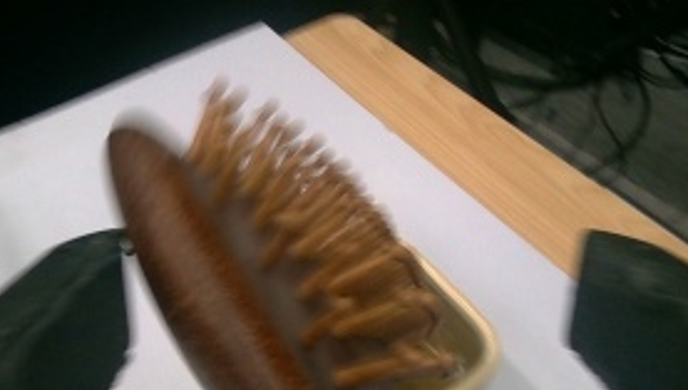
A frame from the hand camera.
How far is the brush at <204, 296> from where the picture was taken?

About 9.1 cm.

What's the distance from my viewpoint to pixel <661, 70>?

About 159.8 cm.

Which one is more distant from the lens: pixel <617, 115> or pixel <172, 78>?

Pixel <617, 115>.

Give an estimate of the distance between the brush at <204, 296> and pixel <629, 217>.

About 38.5 cm.

What is the distance between the camera and pixel <629, 217>?

About 40.2 cm.

I need to know which of pixel <175, 356> and pixel <152, 80> is farther from the camera.

Pixel <152, 80>.

For this image, determine the depth of pixel <562, 319>.

About 32.7 cm.

